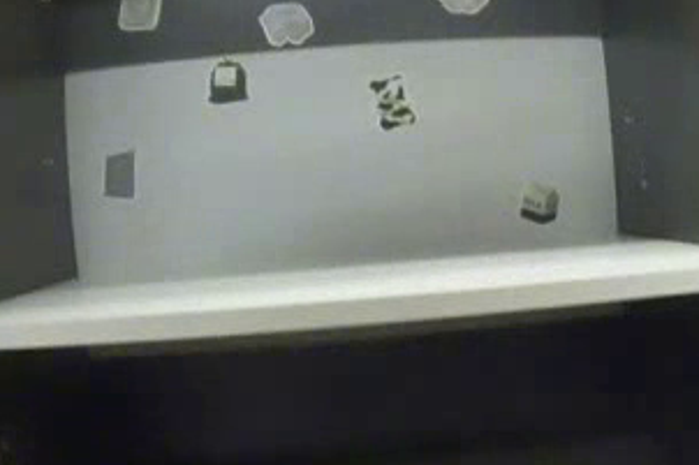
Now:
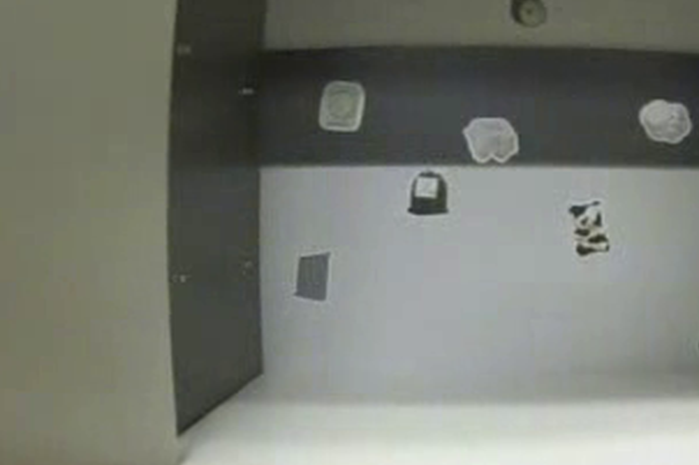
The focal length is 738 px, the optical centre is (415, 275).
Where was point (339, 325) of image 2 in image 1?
[147, 219]
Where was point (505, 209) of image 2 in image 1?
[305, 90]
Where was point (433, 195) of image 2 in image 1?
[233, 83]
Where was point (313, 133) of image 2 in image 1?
[113, 36]
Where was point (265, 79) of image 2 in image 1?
out of view
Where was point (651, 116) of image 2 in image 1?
out of view
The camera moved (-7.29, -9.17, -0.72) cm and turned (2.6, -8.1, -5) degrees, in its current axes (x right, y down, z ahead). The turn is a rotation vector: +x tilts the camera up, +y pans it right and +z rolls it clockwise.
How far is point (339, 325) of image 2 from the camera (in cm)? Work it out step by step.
Match in image 1: (147, 219)
Lens distortion: too large to triangulate
Depth: about 66.2 cm
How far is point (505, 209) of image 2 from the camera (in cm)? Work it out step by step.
Match in image 1: (305, 90)
Lens distortion: too large to triangulate
Depth: about 64.7 cm
